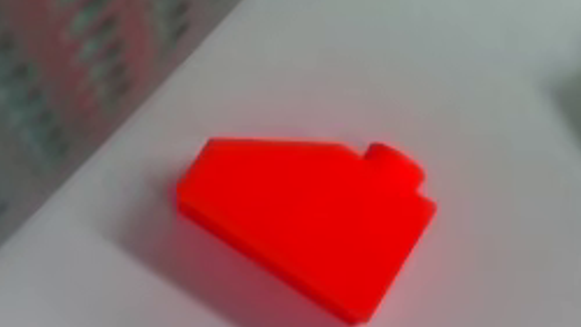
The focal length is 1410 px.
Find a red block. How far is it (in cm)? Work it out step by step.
Location: (328, 216)
Edges: (225, 140), (405, 259)
Apparent size = √((405 - 225)² + (259 - 140)²) = 216 px
True size ≈ 2.9 cm
Distance = focal length × true size / apparent size = 1410 × 2.9 / 216 = 18.9 cm
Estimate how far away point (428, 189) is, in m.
0.208
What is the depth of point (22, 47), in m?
0.126
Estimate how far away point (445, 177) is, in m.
0.209
